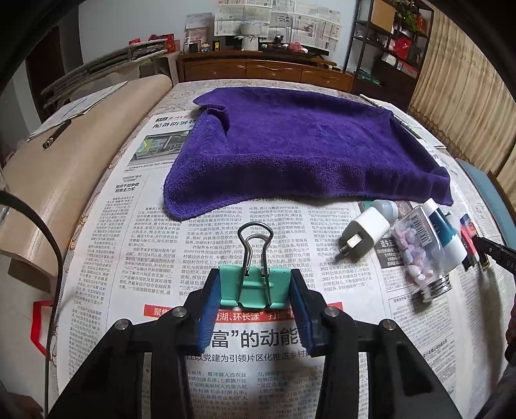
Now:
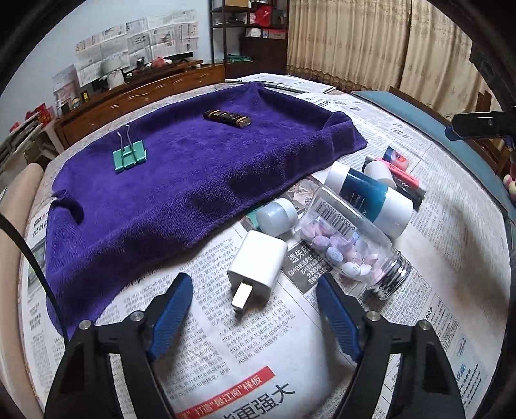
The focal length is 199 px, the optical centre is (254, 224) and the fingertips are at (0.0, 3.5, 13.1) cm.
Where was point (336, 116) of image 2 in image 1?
[441, 170]
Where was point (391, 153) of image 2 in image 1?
[466, 219]
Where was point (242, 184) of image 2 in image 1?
[372, 178]
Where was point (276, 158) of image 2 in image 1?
[397, 173]
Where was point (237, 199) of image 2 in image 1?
[364, 186]
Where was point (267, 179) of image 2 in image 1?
[386, 185]
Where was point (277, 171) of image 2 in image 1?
[393, 184]
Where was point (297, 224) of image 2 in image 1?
[394, 223]
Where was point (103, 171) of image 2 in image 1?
[250, 113]
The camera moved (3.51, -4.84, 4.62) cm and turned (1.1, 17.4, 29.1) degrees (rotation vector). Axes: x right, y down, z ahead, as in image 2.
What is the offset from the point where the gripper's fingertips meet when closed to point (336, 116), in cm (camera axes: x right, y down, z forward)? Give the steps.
Same point in image 1: (441, 170)
Lens distortion: too large to triangulate
Estimated depth ≈ 20.4 cm
Right of the camera ≈ 10.1 cm
Down from the camera ≈ -13.3 cm
From the fingertips = (right, down, depth) − fingertips = (10.1, -13.3, 20.4) − (0.0, 3.5, 13.1) = (10.1, -16.8, 7.3) cm
Is that point where the fingertips would close? no
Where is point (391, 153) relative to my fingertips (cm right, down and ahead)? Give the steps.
Same point in image 1: (466, 219)
Lens distortion: too large to triangulate
Estimated depth ≈ 19.5 cm
Right of the camera ≈ 17.2 cm
Down from the camera ≈ -9.0 cm
From the fingertips = (right, down, depth) − fingertips = (17.2, -9.0, 19.5) − (0.0, 3.5, 13.1) = (17.2, -12.5, 6.4) cm
Is that point where the fingertips would close? no
